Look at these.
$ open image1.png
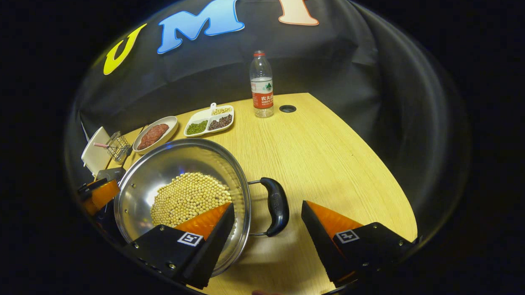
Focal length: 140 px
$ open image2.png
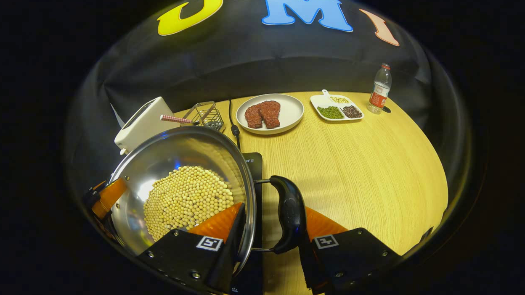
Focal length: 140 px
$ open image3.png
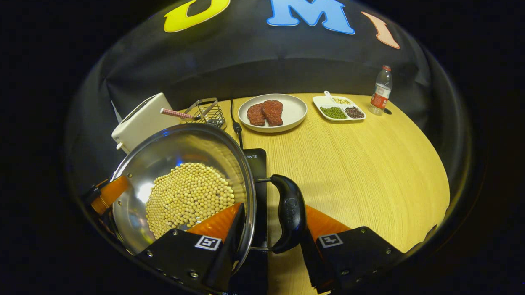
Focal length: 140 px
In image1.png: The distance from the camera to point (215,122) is 38.6 cm.
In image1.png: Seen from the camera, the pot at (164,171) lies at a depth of 22.8 cm.
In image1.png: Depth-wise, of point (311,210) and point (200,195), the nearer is point (311,210).
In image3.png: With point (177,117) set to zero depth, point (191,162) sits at -17.2 cm.
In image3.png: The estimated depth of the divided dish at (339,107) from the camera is 38.2 cm.
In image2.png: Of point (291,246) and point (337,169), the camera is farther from point (337,169).
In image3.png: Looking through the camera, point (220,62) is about 38.9 cm away.
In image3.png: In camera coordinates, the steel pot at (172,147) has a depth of 20.5 cm.
